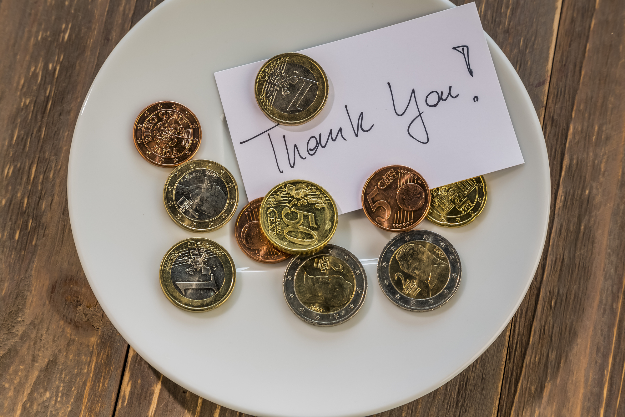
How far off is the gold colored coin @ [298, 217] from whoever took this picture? 0.150m
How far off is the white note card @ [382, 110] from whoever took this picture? 0.158m
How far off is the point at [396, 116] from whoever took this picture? 0.158m
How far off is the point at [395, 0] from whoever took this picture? 0.156m
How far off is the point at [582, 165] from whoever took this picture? 0.183m
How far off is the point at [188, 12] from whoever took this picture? 0.152m
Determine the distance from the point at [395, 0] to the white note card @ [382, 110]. 0.034m
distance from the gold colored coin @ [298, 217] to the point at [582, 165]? 0.109m
